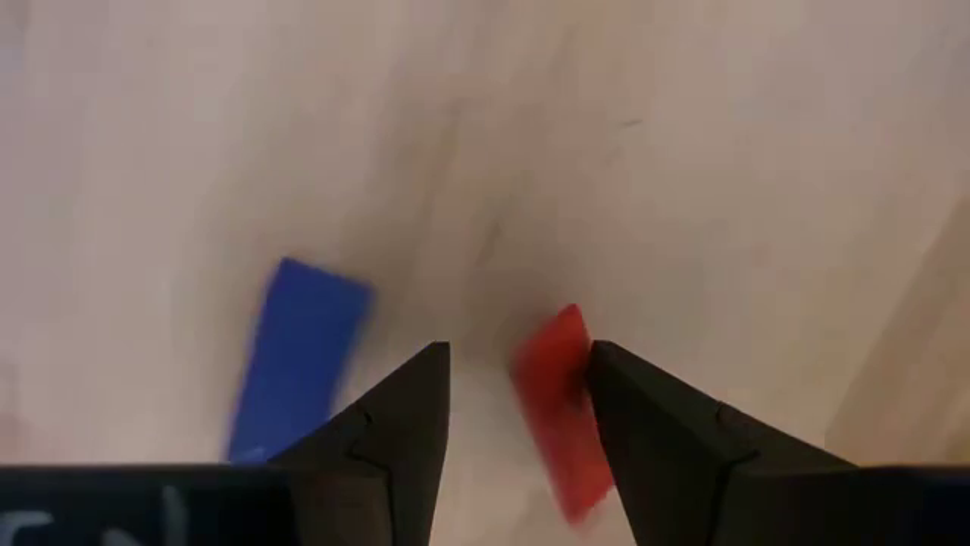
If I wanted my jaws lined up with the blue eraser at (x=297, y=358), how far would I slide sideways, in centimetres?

left 5.0 centimetres

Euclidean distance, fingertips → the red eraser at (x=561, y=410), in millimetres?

14 millimetres

